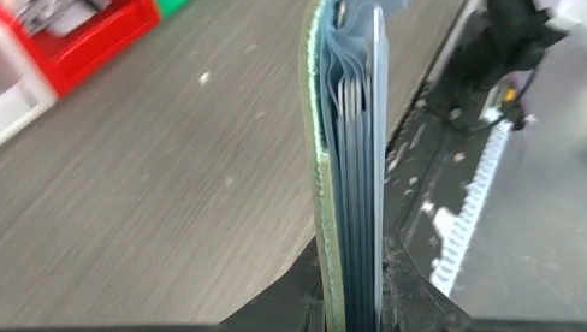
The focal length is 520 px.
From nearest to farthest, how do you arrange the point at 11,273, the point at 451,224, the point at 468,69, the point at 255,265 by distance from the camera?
1. the point at 11,273
2. the point at 255,265
3. the point at 451,224
4. the point at 468,69

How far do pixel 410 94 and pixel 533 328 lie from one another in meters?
0.597

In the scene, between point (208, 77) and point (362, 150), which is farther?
point (208, 77)

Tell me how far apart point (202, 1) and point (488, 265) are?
41.6 cm

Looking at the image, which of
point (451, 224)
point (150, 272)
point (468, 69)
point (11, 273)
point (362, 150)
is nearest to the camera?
point (362, 150)

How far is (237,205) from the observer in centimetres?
48.4

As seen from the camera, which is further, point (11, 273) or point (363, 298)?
point (11, 273)

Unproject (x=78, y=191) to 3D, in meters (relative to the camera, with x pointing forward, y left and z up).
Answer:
(0.443, 0.170, -0.021)

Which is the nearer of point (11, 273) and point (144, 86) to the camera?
point (11, 273)

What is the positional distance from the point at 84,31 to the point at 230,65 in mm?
131

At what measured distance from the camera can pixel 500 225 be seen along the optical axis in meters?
0.582

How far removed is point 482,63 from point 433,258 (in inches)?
9.70

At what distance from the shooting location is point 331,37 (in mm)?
87

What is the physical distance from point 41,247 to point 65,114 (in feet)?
0.371

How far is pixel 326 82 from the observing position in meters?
0.088

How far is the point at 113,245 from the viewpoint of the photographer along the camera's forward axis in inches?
17.18

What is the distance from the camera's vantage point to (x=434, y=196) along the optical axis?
563 mm

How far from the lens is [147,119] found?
0.485 meters

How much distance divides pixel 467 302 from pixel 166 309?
302 mm

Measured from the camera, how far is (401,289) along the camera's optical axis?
0.098 meters

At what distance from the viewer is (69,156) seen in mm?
451

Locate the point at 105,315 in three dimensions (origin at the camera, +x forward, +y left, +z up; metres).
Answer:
(0.416, 0.142, -0.115)

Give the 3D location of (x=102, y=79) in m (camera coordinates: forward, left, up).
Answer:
(0.484, 0.165, 0.075)
